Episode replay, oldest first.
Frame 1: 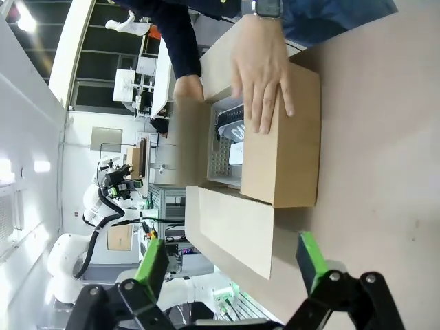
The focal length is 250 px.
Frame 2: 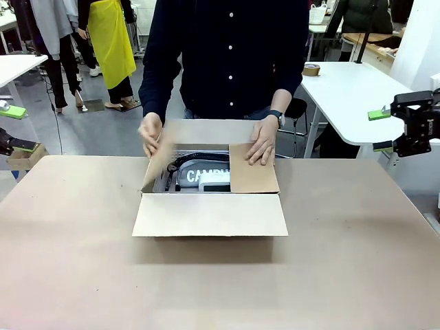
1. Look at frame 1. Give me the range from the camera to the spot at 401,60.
266 millimetres, roughly.
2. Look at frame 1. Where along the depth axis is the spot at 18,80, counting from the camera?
Close to 2207 millimetres.
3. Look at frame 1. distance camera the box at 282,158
It's 379 millimetres away.
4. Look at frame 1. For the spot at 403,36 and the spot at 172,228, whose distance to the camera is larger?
The spot at 172,228 sits farther back.
